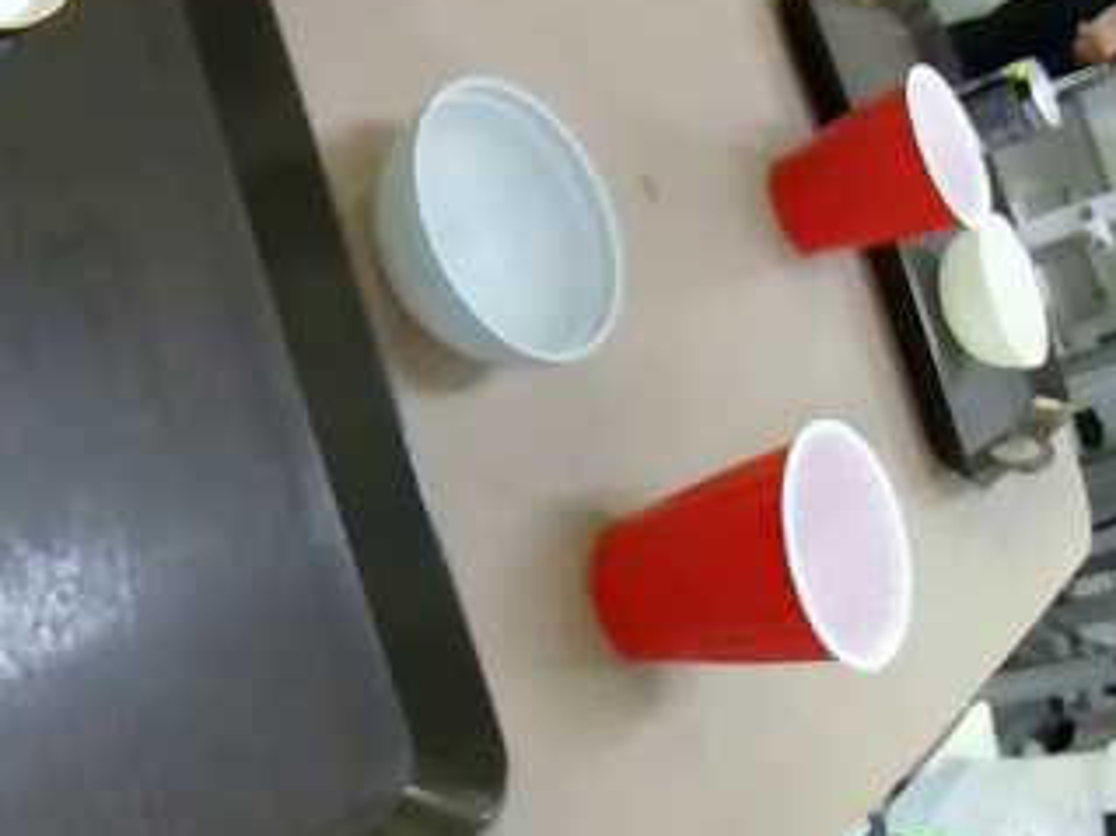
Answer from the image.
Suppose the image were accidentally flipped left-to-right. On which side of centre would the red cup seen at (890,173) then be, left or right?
left
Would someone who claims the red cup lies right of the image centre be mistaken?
no
